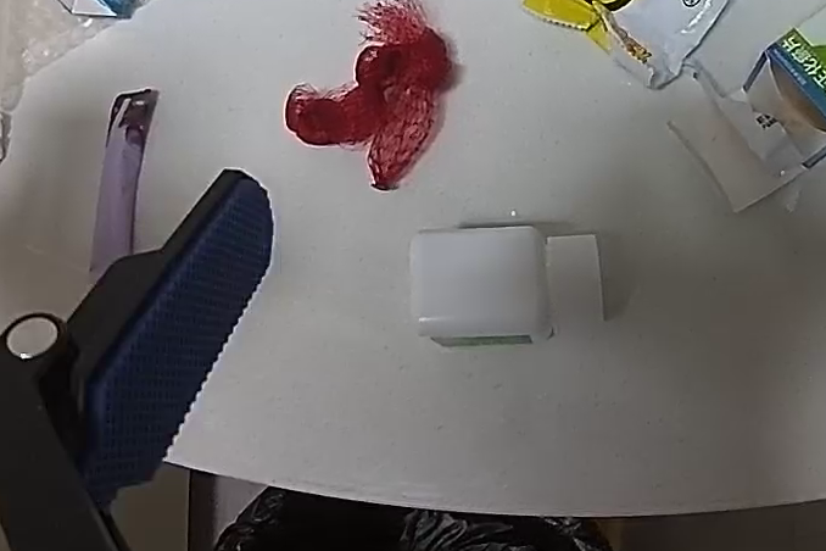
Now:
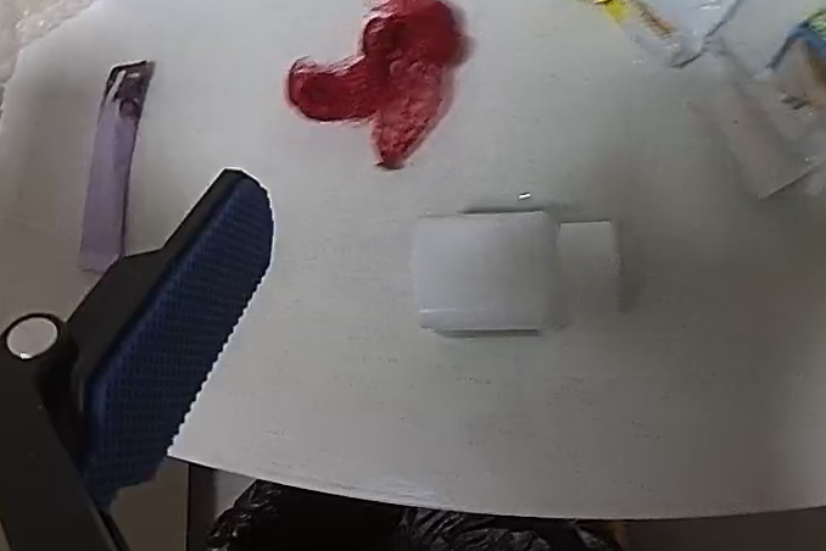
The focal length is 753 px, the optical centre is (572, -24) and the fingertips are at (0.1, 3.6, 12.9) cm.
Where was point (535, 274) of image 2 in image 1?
[526, 285]
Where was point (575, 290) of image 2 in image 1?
[562, 300]
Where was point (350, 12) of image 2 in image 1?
[345, 41]
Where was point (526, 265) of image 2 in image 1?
[517, 276]
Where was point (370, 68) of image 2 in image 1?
[366, 94]
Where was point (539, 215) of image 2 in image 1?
[527, 229]
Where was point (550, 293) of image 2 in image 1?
[539, 302]
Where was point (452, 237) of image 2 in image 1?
[446, 250]
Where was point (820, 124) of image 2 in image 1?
[791, 140]
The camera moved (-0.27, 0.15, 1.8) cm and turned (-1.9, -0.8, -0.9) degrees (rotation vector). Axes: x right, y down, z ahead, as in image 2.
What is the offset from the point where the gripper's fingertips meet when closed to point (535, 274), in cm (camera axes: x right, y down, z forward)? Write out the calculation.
In image 1: (526, 285)
Lens distortion: too large to triangulate
Depth ≈ 22.9 cm
Right of the camera ≈ -1.2 cm
Down from the camera ≈ 9.6 cm
From the fingertips = (right, down, depth) - fingertips = (-1.2, 9.6, 22.9) - (0.1, 3.6, 12.9) = (-1.3, 6.0, 10.0) cm
Between the fingers? no
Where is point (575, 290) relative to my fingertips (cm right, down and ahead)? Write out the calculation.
In image 1: (562, 300)
Lens distortion: too large to triangulate
Depth ≈ 22.9 cm
Right of the camera ≈ 0.1 cm
Down from the camera ≈ 10.2 cm
From the fingertips = (right, down, depth) - fingertips = (0.1, 10.2, 22.9) - (0.1, 3.6, 12.9) = (0.0, 6.6, 10.0) cm
Between the fingers? no
